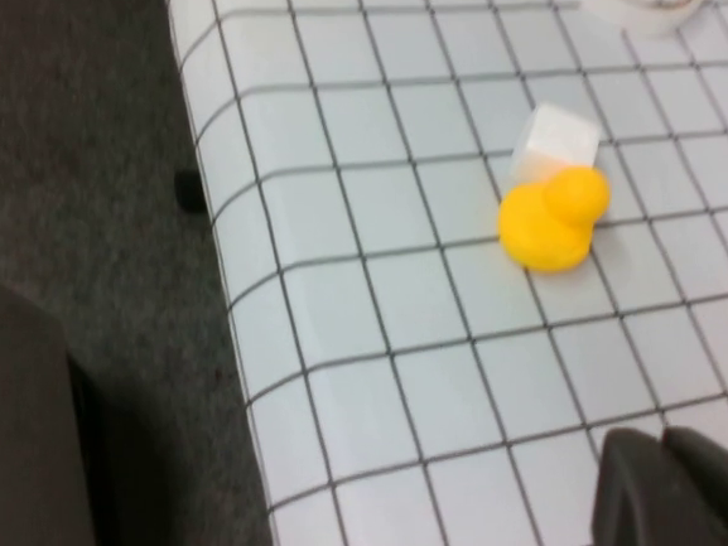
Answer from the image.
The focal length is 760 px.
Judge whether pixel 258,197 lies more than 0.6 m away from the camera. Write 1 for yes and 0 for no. 0
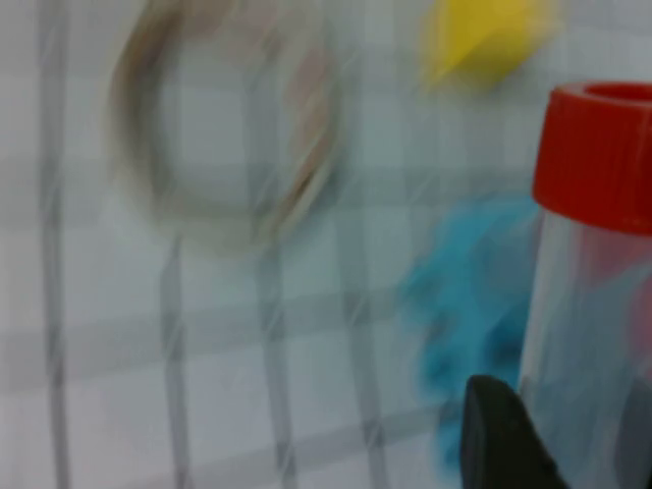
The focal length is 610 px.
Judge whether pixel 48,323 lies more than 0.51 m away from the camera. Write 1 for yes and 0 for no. 0
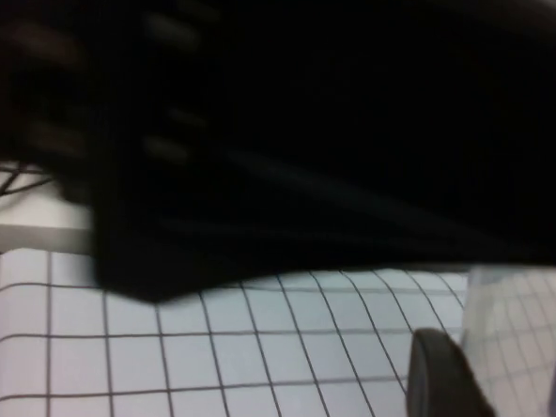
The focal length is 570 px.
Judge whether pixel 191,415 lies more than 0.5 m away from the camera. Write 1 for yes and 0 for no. 0
